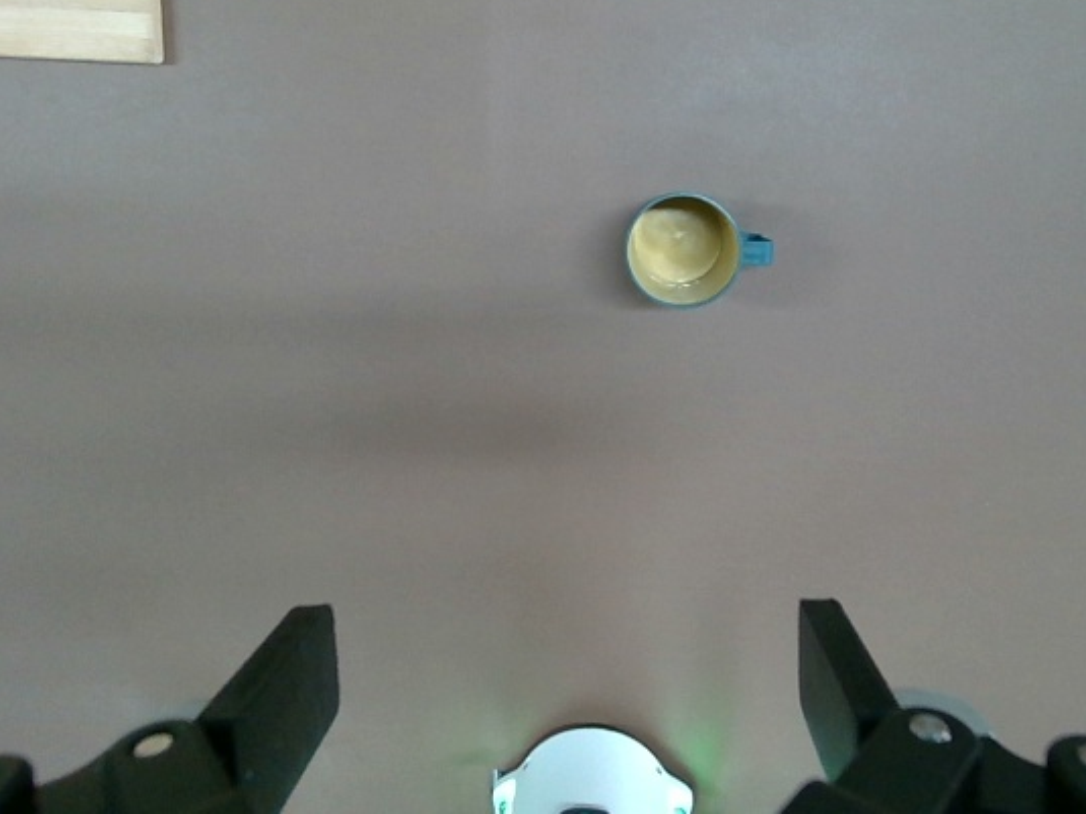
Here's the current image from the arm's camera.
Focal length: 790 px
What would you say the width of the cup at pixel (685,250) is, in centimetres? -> Approximately 9.2 cm
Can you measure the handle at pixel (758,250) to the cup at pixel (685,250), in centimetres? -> Approximately 6.0 cm
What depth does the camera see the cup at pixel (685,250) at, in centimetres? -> Approximately 63.7 cm
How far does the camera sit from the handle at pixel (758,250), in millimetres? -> Approximately 613 mm
